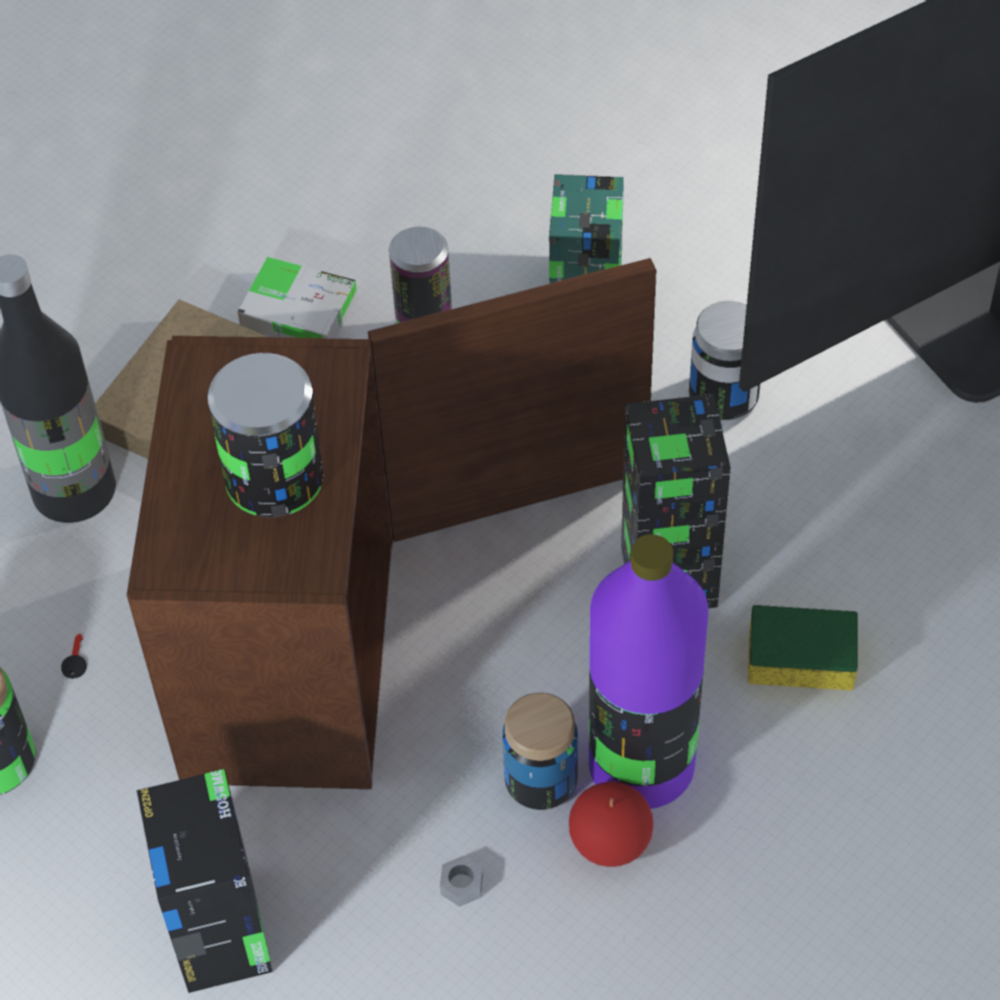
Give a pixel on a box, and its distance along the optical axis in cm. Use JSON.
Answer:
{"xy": [677, 483], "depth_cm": 187.6}

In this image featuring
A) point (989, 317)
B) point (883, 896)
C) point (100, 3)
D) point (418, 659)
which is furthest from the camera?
point (100, 3)

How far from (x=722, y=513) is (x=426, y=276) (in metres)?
0.369

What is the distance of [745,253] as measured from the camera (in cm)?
226.5

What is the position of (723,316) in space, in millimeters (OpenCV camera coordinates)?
(197, -162, 2090)

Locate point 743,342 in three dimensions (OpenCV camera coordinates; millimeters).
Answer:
(208, -134, 2024)

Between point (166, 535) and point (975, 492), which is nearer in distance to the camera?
point (166, 535)

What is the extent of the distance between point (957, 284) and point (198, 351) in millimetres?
766

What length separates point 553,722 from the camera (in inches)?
73.36

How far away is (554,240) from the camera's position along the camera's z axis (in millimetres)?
2134

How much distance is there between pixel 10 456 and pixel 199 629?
47.5cm

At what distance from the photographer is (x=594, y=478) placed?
209.7 cm

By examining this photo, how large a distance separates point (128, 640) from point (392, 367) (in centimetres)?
35.6

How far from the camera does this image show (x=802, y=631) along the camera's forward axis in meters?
1.978

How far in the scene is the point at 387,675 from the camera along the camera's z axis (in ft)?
6.580

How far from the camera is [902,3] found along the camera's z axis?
2.455 meters

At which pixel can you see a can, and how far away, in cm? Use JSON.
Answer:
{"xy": [419, 273], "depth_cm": 209.4}

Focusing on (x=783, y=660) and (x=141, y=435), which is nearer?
(x=783, y=660)

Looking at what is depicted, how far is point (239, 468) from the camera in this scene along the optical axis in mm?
1712
